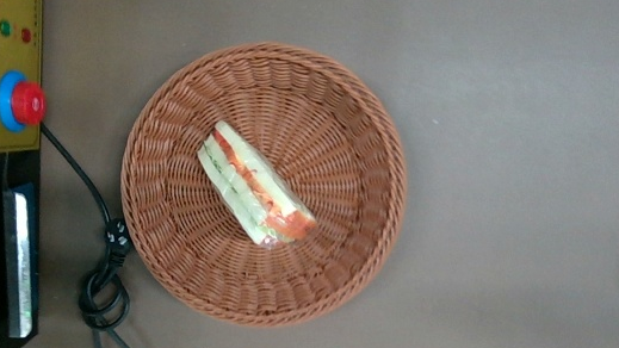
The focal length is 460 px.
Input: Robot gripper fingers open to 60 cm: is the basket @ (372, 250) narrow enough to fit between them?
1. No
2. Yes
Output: 2
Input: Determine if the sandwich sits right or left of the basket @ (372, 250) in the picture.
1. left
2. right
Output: 1
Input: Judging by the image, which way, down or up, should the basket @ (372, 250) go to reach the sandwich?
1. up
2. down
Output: 1
